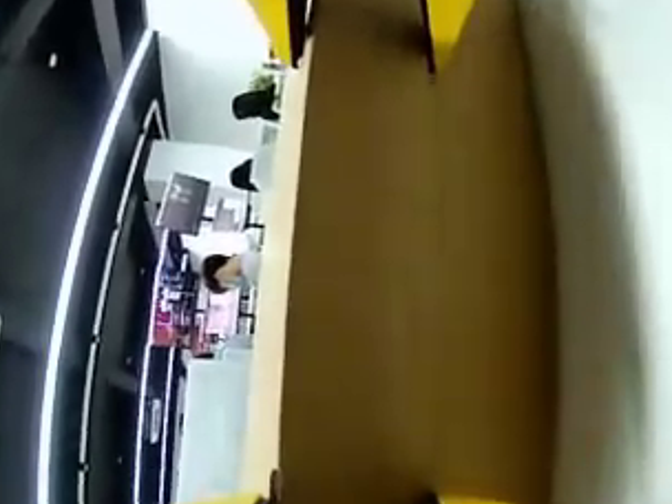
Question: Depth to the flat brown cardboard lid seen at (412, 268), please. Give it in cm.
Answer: 13.5 cm

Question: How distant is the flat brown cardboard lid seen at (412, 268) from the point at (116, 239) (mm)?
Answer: 5494 mm

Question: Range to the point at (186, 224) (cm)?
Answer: 362.1 cm

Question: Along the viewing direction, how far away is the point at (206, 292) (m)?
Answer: 3.523 m

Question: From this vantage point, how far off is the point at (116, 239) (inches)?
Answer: 196.5 in

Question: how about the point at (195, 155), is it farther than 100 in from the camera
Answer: Yep

